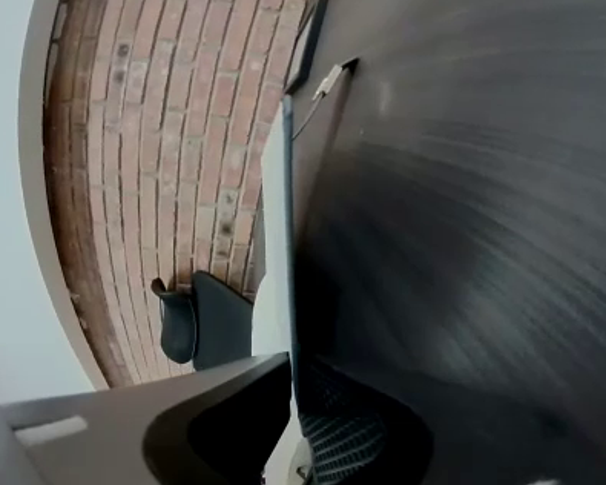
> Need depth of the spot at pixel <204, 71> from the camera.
Looks like 0.468 meters.
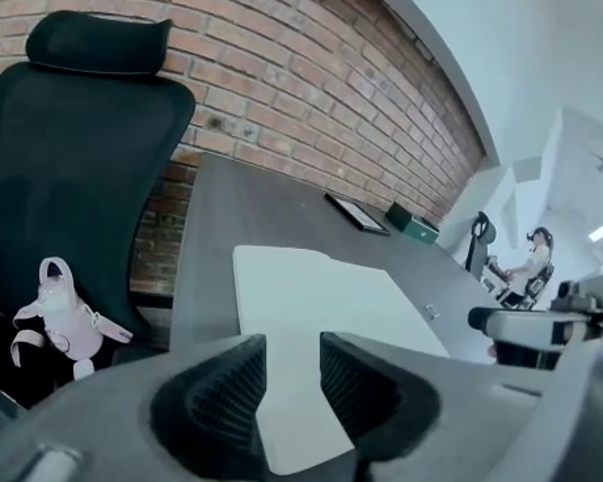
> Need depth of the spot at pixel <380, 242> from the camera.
Looks like 0.514 meters.
